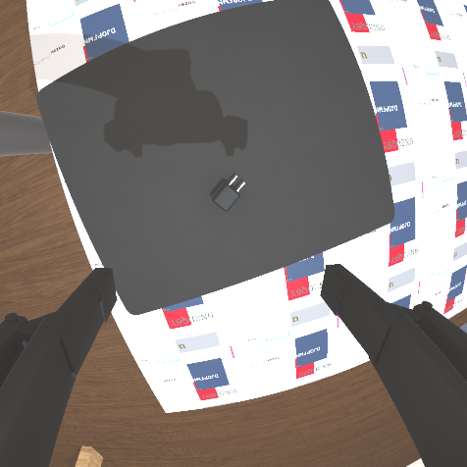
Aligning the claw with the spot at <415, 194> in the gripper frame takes 35 cm right and 1 cm up.
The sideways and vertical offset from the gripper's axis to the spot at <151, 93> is 7 cm left and 13 cm up.
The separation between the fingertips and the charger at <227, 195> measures 22 cm.
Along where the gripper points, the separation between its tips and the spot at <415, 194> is 25 cm.
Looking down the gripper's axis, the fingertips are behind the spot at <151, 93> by 25 cm.
